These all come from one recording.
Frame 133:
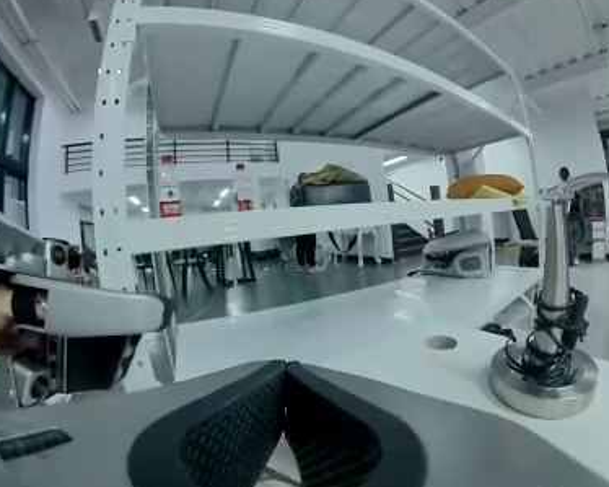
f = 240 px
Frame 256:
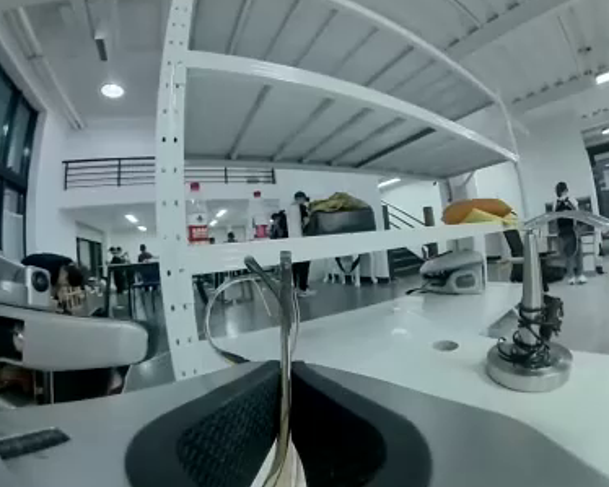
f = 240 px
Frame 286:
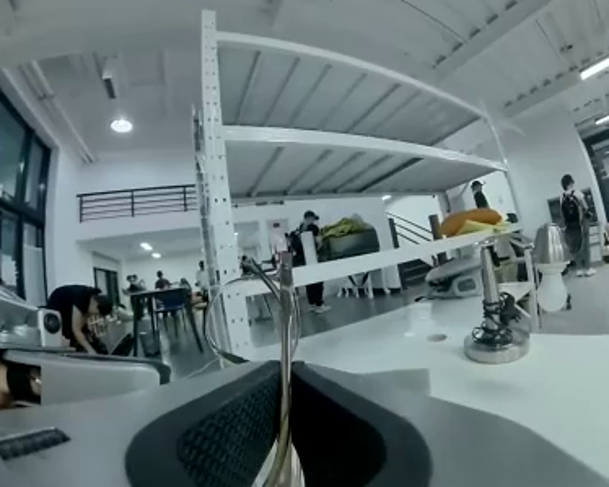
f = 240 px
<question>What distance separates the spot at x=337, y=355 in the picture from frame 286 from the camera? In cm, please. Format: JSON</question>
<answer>{"value_cm": 93.7}</answer>
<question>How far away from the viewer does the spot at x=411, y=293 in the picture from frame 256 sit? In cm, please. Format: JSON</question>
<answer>{"value_cm": 149.9}</answer>
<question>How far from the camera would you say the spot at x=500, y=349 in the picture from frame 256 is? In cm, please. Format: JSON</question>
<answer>{"value_cm": 35.0}</answer>
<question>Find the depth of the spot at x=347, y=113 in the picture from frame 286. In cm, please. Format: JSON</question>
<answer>{"value_cm": 129.9}</answer>
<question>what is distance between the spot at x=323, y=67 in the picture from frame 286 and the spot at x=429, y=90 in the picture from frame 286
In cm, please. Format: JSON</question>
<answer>{"value_cm": 64.7}</answer>
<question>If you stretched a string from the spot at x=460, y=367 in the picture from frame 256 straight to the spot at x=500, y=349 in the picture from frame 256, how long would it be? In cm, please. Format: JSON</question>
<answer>{"value_cm": 8.0}</answer>
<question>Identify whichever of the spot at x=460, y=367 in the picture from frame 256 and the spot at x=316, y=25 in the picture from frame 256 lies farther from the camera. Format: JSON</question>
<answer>{"value": "spot at x=316, y=25 in the picture from frame 256"}</answer>
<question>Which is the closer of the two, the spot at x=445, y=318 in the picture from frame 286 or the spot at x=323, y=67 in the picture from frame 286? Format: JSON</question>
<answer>{"value": "spot at x=323, y=67 in the picture from frame 286"}</answer>
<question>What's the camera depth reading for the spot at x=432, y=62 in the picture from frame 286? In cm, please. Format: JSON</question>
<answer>{"value_cm": 212.8}</answer>
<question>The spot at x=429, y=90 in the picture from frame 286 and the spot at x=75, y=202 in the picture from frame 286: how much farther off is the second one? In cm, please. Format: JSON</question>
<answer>{"value_cm": 353.0}</answer>
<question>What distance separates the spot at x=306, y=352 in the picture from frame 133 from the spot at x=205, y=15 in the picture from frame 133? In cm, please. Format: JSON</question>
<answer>{"value_cm": 81.2}</answer>
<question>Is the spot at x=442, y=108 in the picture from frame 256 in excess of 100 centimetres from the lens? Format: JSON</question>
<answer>{"value": true}</answer>
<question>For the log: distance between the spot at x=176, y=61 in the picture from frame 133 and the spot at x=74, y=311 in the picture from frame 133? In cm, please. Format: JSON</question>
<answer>{"value_cm": 60.8}</answer>
